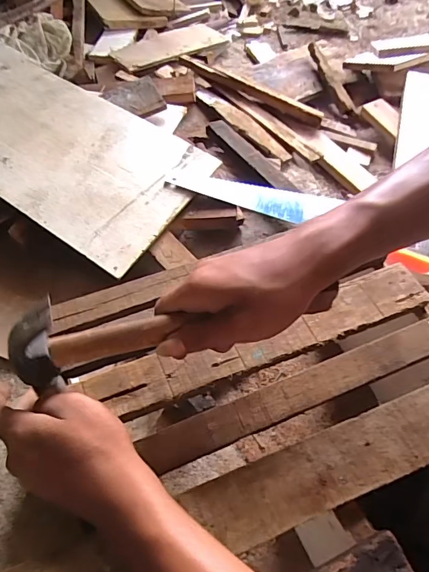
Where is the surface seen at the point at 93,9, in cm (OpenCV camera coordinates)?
(-31.0, -70.1, 107.9)

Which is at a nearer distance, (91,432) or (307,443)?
(91,432)

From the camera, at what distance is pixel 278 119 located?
872 mm

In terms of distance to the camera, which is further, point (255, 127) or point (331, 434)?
point (255, 127)

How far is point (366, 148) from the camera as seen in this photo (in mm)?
889

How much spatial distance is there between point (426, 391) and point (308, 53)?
92.4cm

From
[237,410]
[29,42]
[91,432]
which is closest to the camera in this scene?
[91,432]

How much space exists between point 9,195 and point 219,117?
42.9 centimetres

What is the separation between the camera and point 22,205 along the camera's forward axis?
584 millimetres

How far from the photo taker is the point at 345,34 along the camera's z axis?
122.8 centimetres

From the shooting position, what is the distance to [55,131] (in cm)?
67.0

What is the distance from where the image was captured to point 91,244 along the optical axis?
0.58 m

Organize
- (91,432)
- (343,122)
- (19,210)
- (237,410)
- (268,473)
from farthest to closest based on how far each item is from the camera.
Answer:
1. (343,122)
2. (19,210)
3. (237,410)
4. (268,473)
5. (91,432)

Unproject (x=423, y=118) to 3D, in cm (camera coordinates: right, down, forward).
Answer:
(44.6, -36.1, 99.0)

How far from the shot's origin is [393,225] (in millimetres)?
317

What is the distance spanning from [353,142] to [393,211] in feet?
2.12

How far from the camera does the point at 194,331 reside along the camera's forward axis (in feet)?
1.04

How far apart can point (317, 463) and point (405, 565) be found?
78 mm

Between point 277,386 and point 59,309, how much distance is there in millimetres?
213

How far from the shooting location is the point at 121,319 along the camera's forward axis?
0.40m

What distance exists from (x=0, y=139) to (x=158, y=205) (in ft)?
0.88

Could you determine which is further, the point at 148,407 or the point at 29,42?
the point at 29,42

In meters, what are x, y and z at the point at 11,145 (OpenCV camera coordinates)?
(-0.313, -0.215, 0.636)
